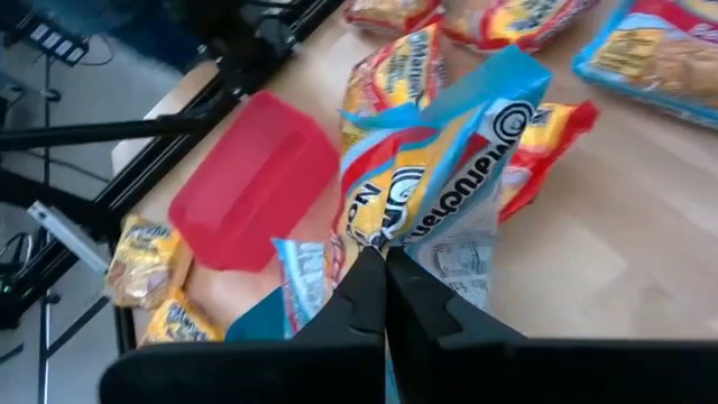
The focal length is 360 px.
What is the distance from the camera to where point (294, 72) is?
0.521 metres

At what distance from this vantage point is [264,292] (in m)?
0.397

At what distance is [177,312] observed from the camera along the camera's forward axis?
0.402 meters

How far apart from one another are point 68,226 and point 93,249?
0.156ft

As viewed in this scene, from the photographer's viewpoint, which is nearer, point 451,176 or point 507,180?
point 451,176

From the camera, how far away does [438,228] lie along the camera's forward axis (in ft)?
0.366

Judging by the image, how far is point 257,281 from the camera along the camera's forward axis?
1.337 feet

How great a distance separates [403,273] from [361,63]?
1.192 feet

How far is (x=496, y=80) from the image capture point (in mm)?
103

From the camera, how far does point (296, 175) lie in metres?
0.369

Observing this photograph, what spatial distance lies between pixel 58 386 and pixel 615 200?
2.573 m

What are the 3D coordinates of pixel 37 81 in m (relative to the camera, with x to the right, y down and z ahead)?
(-2.976, -1.113, 3.353)

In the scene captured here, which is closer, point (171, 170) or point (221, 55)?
point (221, 55)

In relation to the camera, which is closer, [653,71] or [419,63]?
[653,71]

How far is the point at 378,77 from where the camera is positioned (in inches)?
14.39

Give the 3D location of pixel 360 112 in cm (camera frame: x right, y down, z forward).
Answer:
(0.3, -8.9, 36.9)

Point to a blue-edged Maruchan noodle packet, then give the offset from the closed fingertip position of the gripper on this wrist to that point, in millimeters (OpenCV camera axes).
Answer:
[450,168], offset (15, -28, -8)

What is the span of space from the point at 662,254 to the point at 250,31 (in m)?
0.520
